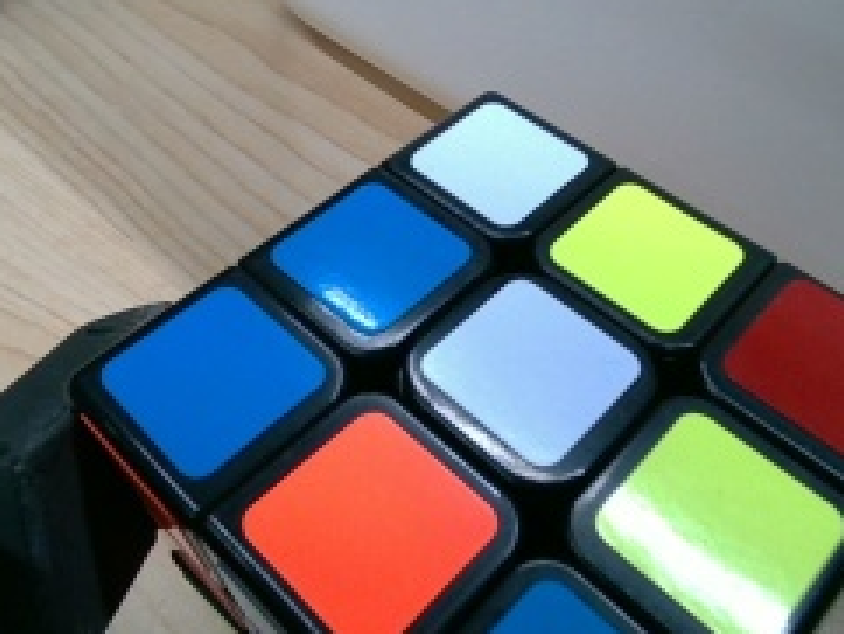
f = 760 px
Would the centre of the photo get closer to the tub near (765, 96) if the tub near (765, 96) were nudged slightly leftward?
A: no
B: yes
B
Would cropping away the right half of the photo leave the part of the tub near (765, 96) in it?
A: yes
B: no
B
